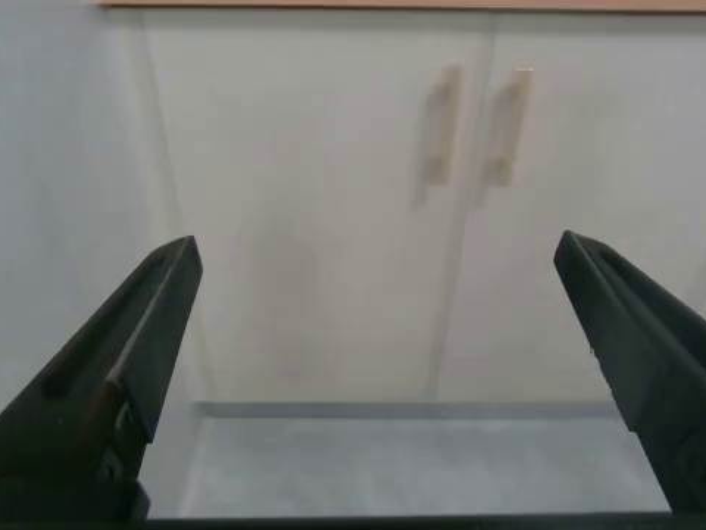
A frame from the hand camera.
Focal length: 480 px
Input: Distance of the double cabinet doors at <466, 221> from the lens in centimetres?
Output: 68.8
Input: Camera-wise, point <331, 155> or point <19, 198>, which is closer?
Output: point <19, 198>
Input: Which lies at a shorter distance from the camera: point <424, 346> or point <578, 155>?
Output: point <578, 155>
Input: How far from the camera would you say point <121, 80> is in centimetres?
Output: 56.0
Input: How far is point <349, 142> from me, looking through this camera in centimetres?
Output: 61.3
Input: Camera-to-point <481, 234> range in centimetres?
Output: 70.2
